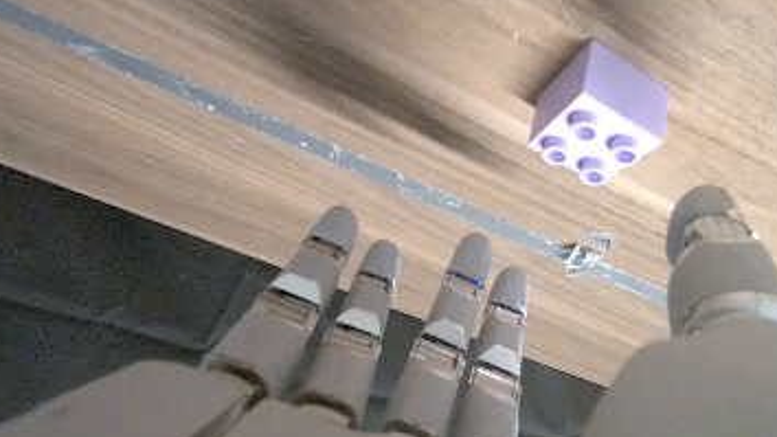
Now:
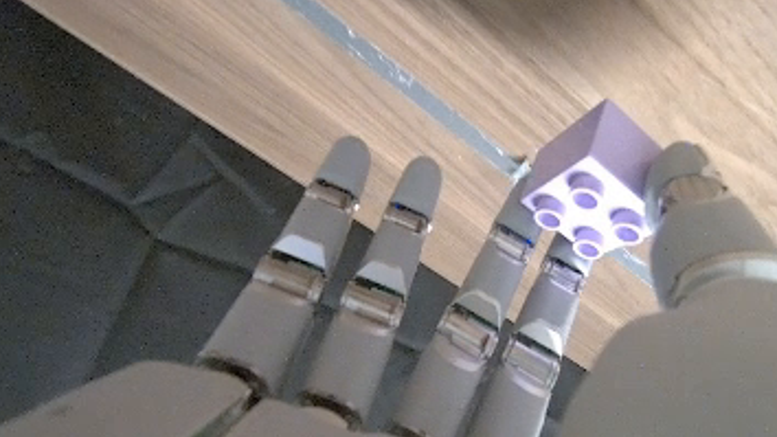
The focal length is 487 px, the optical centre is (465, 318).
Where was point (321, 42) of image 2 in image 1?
[372, 187]
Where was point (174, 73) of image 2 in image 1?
[230, 228]
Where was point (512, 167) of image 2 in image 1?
[563, 253]
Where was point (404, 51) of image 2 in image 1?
[452, 183]
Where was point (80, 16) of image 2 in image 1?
[144, 200]
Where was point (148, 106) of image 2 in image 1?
[205, 257]
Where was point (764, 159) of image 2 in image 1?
out of view
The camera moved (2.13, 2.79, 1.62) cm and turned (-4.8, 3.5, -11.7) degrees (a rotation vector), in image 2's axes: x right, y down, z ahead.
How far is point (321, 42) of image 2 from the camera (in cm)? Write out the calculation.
In image 1: (372, 187)
Lens distortion: small, but non-square pixels can throw off triangulation
Depth by eye ~ 24.6 cm
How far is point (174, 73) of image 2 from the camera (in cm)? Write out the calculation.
In image 1: (230, 228)
Lens distortion: small, but non-square pixels can throw off triangulation
Depth by eye ~ 36.8 cm
